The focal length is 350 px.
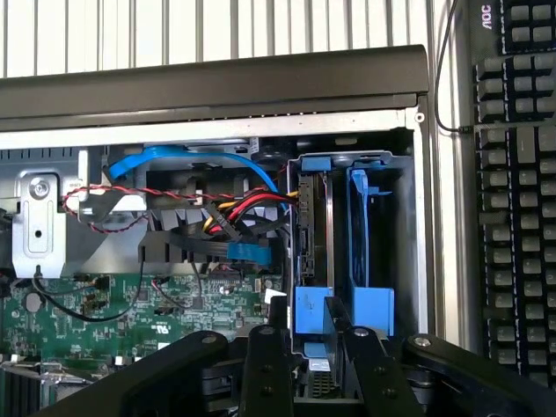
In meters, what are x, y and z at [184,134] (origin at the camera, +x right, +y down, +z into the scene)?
(-0.053, -0.042, 0.197)

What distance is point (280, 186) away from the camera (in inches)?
9.92

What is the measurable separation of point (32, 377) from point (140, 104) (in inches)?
13.26

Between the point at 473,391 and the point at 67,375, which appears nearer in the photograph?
the point at 473,391

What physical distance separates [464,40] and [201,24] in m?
0.28

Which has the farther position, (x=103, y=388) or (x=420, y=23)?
(x=420, y=23)

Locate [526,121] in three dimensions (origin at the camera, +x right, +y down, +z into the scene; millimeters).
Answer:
(223, -78, 307)

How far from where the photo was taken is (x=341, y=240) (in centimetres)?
22.7

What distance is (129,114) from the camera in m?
0.20

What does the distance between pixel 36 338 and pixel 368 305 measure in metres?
0.37

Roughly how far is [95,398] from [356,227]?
18.5cm

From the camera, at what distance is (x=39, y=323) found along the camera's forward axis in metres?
0.37

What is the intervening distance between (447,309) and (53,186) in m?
0.37

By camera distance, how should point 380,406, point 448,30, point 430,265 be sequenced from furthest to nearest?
1. point 448,30
2. point 430,265
3. point 380,406

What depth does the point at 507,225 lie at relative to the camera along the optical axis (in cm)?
29.9

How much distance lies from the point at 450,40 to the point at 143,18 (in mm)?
339

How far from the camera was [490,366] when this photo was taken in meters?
0.09

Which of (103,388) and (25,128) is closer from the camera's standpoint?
(103,388)

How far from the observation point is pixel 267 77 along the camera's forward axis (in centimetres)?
19.0

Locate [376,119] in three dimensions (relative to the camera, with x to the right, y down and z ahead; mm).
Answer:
(52, -47, 182)

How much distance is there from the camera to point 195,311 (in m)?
0.35

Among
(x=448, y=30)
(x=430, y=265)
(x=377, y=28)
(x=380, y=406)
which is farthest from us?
(x=377, y=28)

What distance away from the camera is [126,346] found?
1.175 ft
